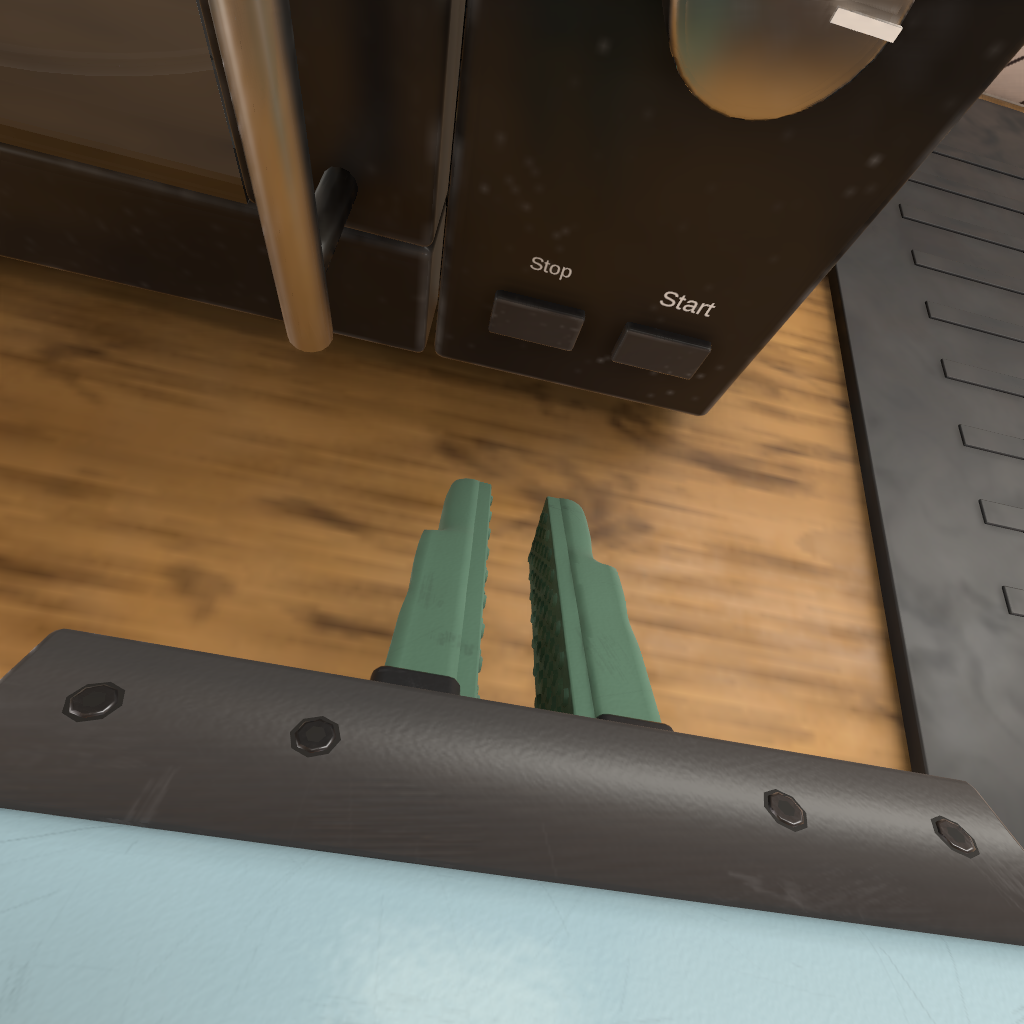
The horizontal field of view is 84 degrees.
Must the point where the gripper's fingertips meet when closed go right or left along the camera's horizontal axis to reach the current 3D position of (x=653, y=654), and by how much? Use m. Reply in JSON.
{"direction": "right", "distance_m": 0.050}

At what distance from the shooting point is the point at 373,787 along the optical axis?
53 mm

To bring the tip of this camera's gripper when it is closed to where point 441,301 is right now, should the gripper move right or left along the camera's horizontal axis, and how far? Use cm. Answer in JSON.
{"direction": "left", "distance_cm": 2.3}

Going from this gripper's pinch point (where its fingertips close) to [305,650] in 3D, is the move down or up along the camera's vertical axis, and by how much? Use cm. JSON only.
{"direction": "down", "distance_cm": 4.1}

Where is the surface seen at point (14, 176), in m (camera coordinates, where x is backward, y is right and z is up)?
(-0.168, -0.147, 0.099)

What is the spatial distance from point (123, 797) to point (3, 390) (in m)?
0.21

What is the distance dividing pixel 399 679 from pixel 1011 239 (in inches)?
17.84

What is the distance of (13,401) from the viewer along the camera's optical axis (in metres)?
0.19

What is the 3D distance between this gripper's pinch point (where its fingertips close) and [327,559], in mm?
73

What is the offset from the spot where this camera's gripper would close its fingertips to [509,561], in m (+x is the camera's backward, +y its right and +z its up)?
(-0.049, -0.001, -0.015)

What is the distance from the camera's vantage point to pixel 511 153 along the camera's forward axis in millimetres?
143

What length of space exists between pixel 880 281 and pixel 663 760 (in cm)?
33.4

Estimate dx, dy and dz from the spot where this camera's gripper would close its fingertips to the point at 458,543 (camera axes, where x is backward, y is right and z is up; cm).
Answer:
(3.7, -1.1, -0.4)

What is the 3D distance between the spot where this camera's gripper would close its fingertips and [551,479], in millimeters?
70

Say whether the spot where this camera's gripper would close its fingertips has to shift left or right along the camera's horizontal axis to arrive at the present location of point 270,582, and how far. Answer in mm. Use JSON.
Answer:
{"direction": "left", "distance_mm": 78}

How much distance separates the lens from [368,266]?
180 mm

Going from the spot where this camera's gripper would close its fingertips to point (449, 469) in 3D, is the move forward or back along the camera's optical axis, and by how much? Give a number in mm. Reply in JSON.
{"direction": "forward", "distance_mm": 60}

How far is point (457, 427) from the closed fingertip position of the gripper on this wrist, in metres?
0.08

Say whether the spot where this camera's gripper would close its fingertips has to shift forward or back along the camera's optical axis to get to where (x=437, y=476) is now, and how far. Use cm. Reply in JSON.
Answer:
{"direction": "forward", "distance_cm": 5.8}

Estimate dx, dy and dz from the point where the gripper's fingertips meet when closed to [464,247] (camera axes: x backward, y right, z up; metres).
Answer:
(-0.017, -0.014, 0.081)
